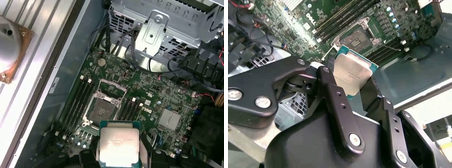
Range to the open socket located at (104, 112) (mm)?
344
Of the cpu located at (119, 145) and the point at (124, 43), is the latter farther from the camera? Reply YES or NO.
YES
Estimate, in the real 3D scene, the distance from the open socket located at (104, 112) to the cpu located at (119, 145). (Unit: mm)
198
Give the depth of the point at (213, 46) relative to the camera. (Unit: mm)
267
